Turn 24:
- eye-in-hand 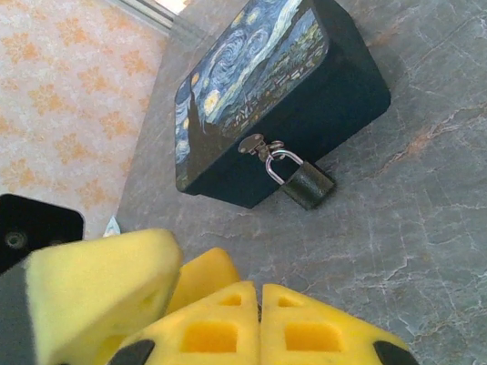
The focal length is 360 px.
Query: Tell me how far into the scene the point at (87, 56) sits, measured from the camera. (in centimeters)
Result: approx. 69 centimeters
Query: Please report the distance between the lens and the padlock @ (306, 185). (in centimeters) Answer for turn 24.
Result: approx. 26 centimeters
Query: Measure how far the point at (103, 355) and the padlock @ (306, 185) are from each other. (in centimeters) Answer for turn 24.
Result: approx. 19 centimeters
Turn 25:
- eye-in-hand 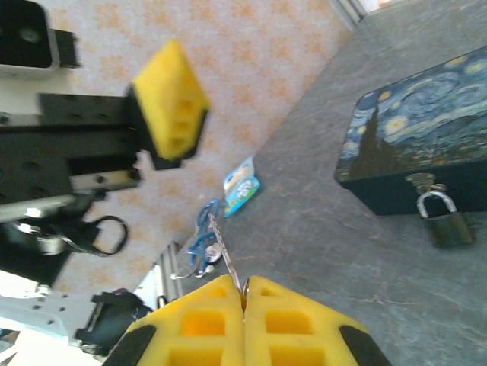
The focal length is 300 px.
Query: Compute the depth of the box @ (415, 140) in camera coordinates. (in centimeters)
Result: approx. 26 centimeters
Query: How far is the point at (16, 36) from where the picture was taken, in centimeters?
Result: approx. 17 centimeters
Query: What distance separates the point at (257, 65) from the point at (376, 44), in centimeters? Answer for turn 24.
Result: approx. 10 centimeters
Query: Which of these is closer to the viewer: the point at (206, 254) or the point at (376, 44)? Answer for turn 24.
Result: the point at (206, 254)
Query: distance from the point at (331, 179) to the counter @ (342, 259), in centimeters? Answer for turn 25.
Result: approx. 13 centimeters
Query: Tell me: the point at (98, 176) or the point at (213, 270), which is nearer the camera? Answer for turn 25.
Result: the point at (98, 176)
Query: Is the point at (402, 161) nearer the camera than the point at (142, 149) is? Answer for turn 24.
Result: yes
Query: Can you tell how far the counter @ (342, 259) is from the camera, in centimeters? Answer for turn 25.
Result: approx. 34 centimeters
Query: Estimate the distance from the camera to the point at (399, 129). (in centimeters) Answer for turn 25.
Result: approx. 28 centimeters
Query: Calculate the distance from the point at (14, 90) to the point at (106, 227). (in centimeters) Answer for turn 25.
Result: approx. 58 centimeters
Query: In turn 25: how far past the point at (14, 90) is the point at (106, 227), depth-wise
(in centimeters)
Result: approx. 52 centimeters
